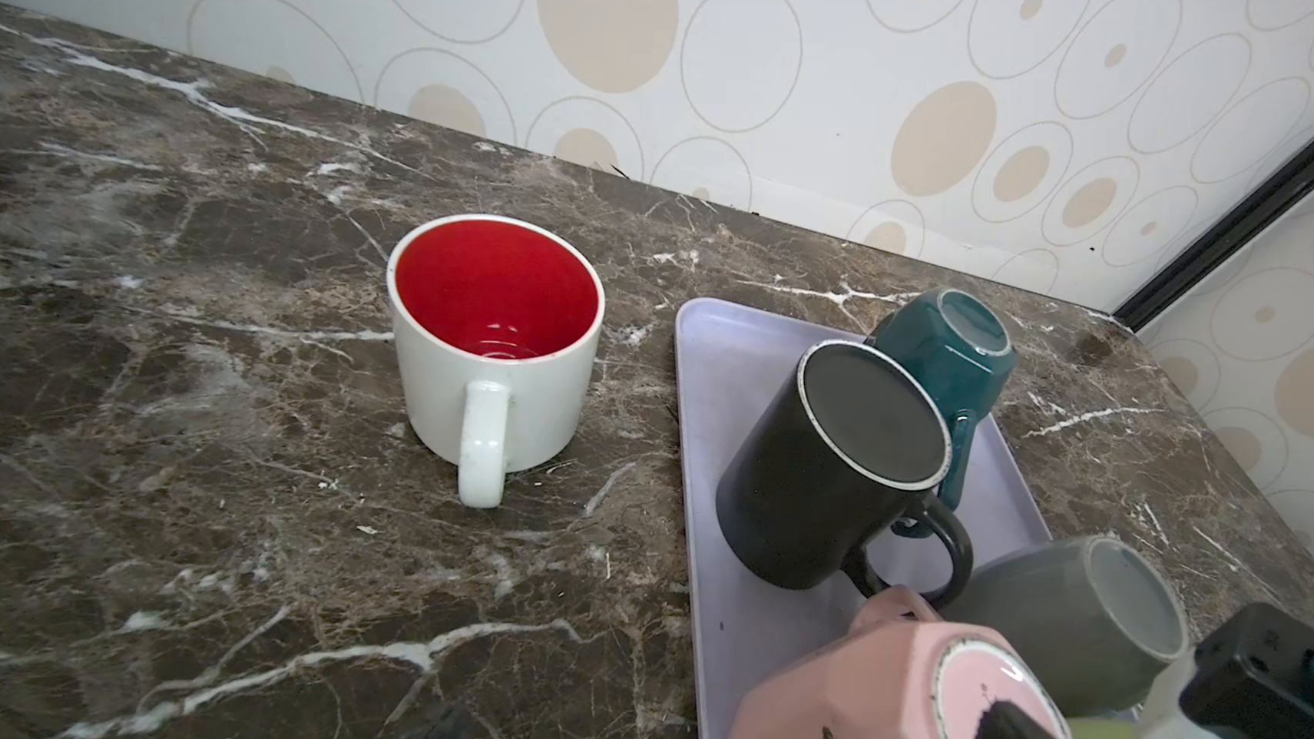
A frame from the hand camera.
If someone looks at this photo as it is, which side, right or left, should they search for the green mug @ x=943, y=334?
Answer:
right
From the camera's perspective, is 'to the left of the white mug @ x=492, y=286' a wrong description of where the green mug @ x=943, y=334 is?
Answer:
yes
